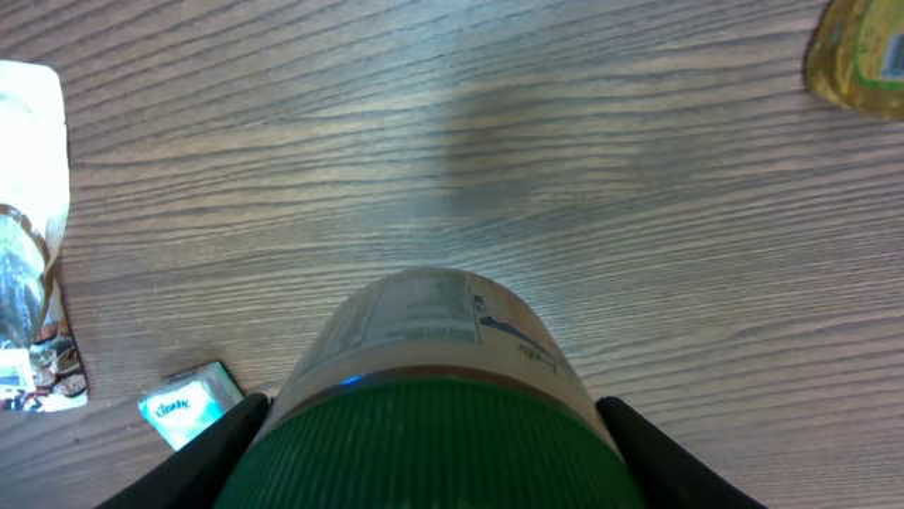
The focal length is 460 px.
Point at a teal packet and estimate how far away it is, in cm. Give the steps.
Location: (195, 396)
Endpoints: (155, 427), (227, 372)
Apparent span = sqrt((227 - 155)^2 + (427 - 372)^2) = 91 px
Real span: about 5.5 cm
Distance = focal length * real span / apparent span = 460 * 5.5 / 91 = 27.8 cm
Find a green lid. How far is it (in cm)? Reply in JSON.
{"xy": [449, 440], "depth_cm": 5.9}
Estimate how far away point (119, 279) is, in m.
0.287
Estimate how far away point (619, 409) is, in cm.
8.5
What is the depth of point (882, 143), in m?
0.226
